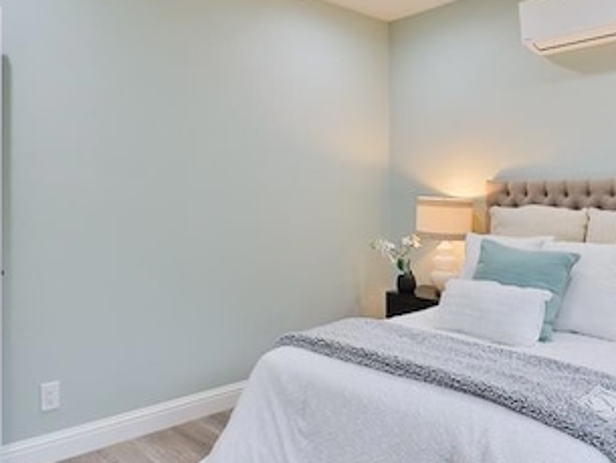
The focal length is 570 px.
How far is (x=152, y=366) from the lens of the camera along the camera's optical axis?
3.19 m

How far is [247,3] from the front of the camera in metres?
3.45

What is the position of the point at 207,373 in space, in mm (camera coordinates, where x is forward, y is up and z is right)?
(3426, -816, -579)

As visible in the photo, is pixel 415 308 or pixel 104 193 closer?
pixel 104 193

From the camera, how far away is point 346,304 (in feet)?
13.6

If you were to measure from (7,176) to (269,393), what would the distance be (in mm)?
1572

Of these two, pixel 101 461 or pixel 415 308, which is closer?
pixel 101 461

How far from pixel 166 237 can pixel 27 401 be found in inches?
39.8

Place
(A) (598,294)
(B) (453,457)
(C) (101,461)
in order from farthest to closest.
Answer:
1. (C) (101,461)
2. (A) (598,294)
3. (B) (453,457)

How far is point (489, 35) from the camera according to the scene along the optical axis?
3600 millimetres

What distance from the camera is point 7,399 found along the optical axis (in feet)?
8.95

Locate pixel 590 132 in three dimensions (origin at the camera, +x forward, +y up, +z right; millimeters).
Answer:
(3143, 575, 1634)

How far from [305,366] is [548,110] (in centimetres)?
226

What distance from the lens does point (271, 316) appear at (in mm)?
3704

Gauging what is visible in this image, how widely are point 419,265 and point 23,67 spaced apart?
2.87m

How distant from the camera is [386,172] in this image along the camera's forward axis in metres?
4.35

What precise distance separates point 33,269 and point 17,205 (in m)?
0.31

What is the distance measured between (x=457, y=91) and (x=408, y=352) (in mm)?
2313

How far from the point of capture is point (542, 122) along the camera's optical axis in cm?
337

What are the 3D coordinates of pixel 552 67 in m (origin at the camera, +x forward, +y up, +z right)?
(3.28, 0.99, 1.48)

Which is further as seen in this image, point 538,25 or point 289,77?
point 289,77

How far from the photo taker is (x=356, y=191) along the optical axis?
415cm

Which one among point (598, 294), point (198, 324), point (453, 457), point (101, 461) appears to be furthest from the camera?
point (198, 324)
